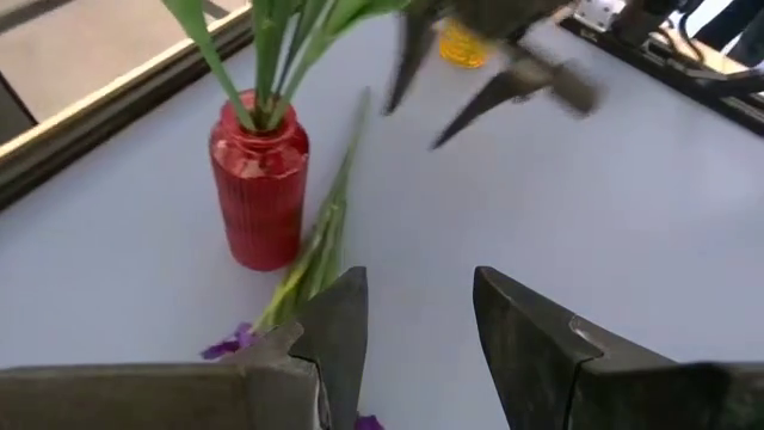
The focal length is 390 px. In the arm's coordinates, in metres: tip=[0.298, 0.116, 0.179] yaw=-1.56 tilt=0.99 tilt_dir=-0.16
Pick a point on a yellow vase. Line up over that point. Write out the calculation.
Yellow vase: at (462, 47)
Going straight down, the gripper lands at: (334, 402)
Offset right in the image ~ 0.113 m
Offset up in the image ~ 0.369 m
Image right, in the arm's axes = (cos(yaw), sin(yaw)) = (cos(-1.56), sin(-1.56)) = (0.011, -1.000)
Image up, in the arm's axes = (-sin(yaw), cos(yaw)) = (1.000, 0.011)
Move = offset right * image right + offset up * image up = 0.113 * (0.011, -1.000) + 0.369 * (1.000, 0.011) = (0.370, -0.109) m
Goal = tip + move = (0.298, 0.116) + (0.370, -0.109) = (0.668, 0.007) m
Distance to move = sqrt(0.370**2 + (-0.109)**2) = 0.386 m
Lined up before moving (within 0.02 m)? 0.386 >= 0.02, so no
